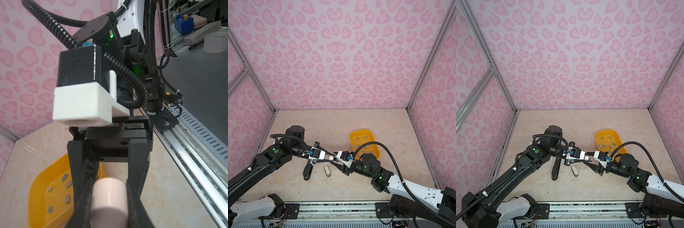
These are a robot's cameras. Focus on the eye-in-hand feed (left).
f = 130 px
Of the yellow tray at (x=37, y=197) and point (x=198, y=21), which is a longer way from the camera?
Point (x=198, y=21)
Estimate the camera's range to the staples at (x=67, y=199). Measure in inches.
About 15.8 in
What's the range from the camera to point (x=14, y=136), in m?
About 0.751 m
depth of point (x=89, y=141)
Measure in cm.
About 14.5 cm
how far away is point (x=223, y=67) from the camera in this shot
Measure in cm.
About 52.0 cm
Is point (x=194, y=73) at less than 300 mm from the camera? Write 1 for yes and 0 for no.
0
